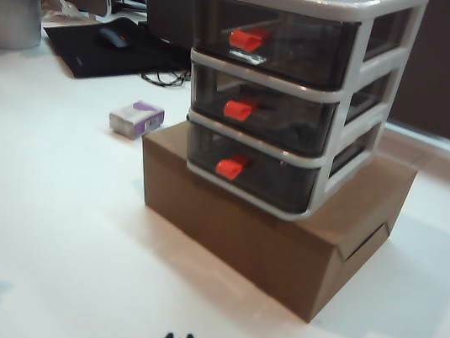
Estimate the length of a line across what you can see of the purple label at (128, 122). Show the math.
Physical size ~ 8.7 cm
Endpoints: (111, 130), (162, 109)
Apparent size = sqrt((162 - 111)**2 + (130 - 109)**2) = 55 px
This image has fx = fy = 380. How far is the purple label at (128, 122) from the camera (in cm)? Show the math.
Distance from the camera = focal length * physical size / apparent size = 380 * 8.7 / 55 = 60.1 cm
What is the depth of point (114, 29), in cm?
100.3
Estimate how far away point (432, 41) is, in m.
0.587
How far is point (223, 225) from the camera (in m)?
0.370
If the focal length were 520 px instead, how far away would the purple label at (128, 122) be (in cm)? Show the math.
Distance from the camera = focal length * physical size / apparent size = 520 * 8.7 / 55 = 82.3 cm
